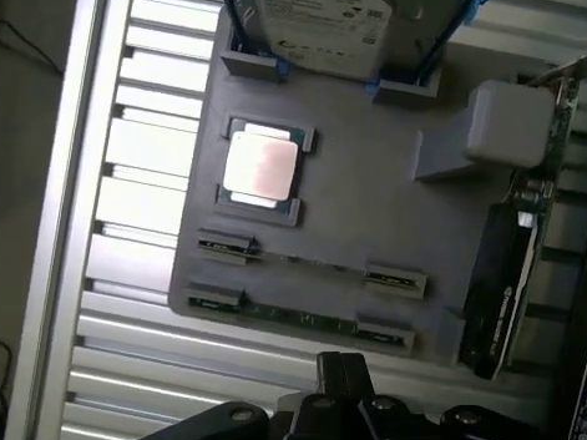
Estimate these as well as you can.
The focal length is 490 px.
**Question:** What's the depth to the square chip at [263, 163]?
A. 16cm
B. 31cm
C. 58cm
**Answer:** B.

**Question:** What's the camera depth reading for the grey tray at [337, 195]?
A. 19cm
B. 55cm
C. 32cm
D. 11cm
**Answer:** C.

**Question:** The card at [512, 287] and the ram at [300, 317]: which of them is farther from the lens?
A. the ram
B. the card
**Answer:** A.

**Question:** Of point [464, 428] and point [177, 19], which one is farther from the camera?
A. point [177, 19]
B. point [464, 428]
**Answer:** A.

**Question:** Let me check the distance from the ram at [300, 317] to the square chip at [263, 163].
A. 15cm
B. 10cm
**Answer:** B.

